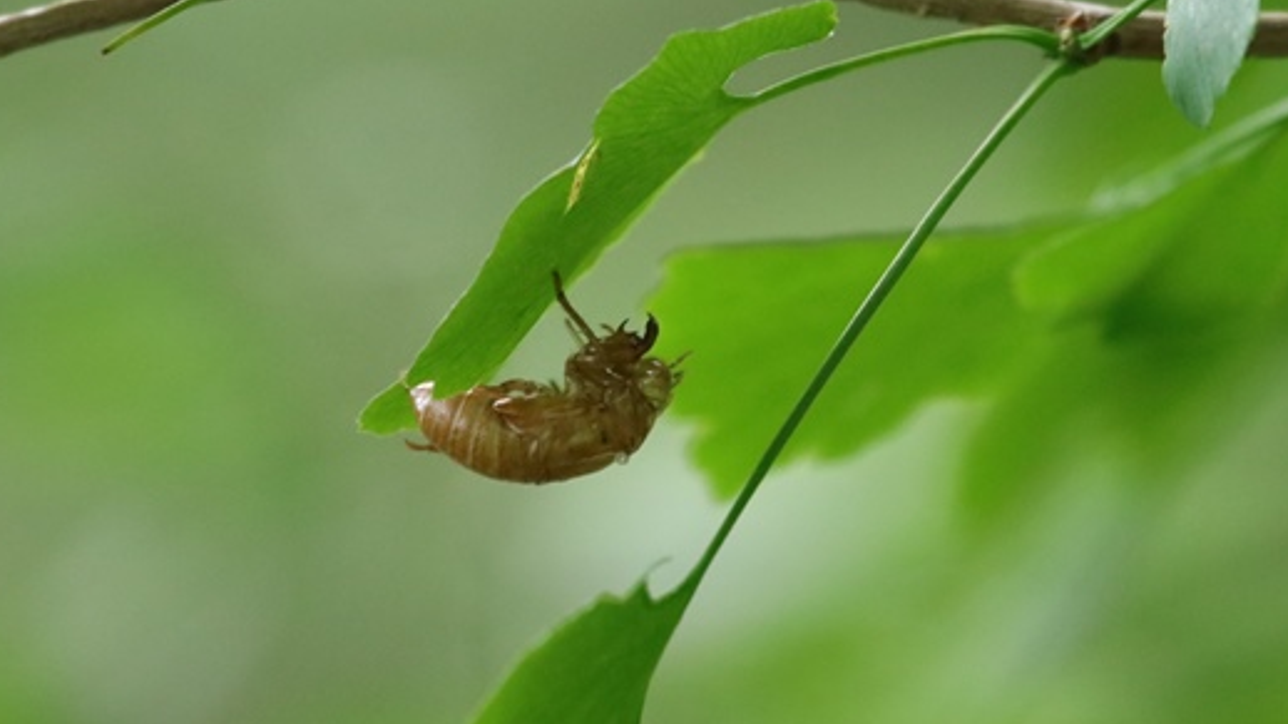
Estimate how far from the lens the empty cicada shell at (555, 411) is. 0.319 m.
